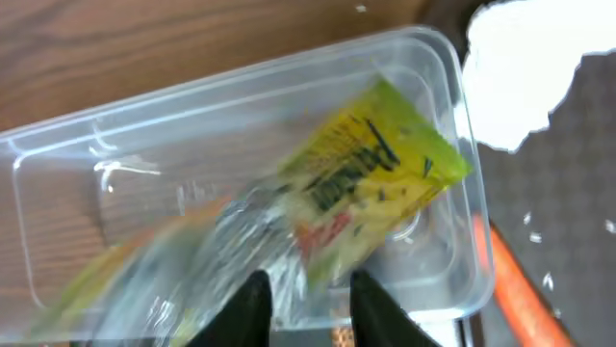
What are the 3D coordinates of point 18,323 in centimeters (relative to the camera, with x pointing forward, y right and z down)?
(33.2, -31.2, 16.0)

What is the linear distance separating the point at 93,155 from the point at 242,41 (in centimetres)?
16.3

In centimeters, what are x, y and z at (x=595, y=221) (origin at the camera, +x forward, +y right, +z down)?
(20.7, 19.1, 3.2)

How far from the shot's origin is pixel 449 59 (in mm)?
136

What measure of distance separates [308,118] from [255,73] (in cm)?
8.1

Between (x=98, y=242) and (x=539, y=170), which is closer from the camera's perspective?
(x=539, y=170)

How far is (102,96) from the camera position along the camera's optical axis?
0.992 ft

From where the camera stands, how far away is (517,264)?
8.58 inches

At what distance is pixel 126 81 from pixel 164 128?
11.1 centimetres

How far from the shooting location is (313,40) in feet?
0.829

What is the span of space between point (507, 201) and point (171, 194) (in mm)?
272

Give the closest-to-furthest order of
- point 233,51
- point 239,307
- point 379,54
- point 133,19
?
1. point 239,307
2. point 379,54
3. point 233,51
4. point 133,19

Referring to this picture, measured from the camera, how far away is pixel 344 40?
246 mm

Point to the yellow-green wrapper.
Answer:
(385, 173)

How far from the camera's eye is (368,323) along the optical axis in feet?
0.231

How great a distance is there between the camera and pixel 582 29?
20.2cm

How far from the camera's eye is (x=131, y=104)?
181 millimetres

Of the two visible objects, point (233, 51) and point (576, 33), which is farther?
point (233, 51)
